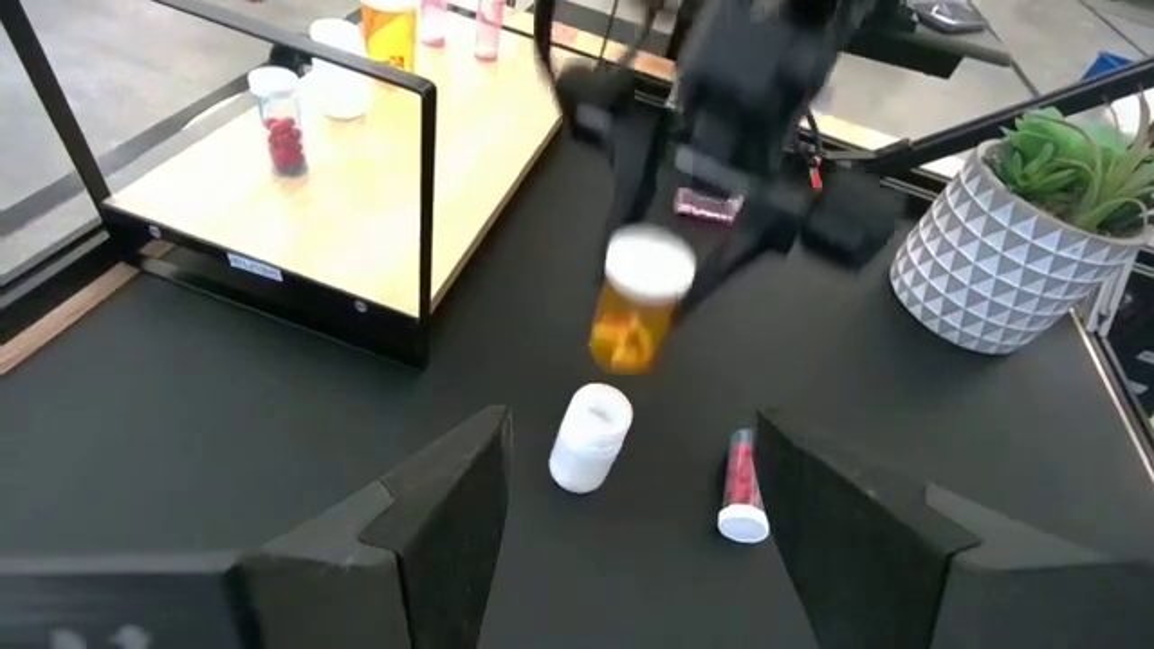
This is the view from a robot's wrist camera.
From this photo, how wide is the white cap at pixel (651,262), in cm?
About 4.5cm
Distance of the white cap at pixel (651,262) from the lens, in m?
About 0.292m
